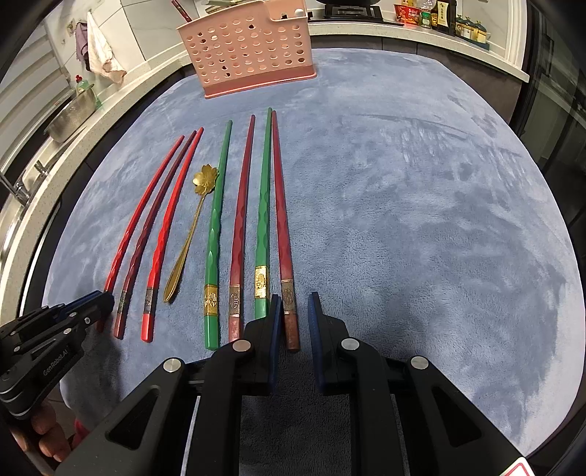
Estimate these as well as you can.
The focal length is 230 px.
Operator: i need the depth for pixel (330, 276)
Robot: I'd say 12.8 centimeters.
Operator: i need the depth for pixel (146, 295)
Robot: I'd say 13.8 centimeters.
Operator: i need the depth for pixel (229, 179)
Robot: I'd say 18.2 centimeters.
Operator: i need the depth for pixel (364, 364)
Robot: I'd say 6.6 centimeters.
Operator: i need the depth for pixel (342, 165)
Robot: I'd say 16.8 centimeters.
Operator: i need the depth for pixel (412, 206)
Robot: I'd say 14.0 centimeters.
